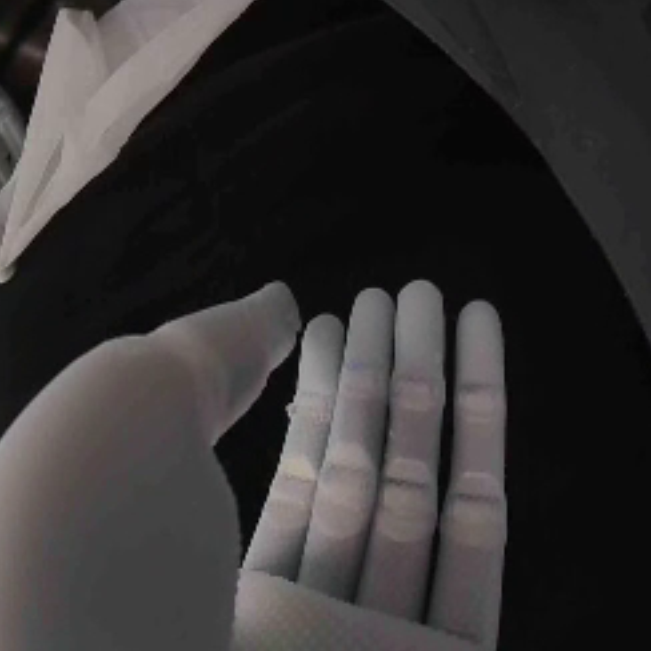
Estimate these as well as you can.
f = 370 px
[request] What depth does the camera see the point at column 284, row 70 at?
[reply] Approximately 78.7 cm
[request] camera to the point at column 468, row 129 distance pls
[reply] Approximately 62.4 cm
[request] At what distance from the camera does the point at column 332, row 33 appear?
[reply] Approximately 79.3 cm
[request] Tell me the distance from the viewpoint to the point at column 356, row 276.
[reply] Approximately 58.7 cm
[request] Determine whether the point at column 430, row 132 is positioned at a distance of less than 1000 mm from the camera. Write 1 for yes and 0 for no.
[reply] 1
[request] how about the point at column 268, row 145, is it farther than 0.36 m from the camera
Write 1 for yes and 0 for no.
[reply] 1
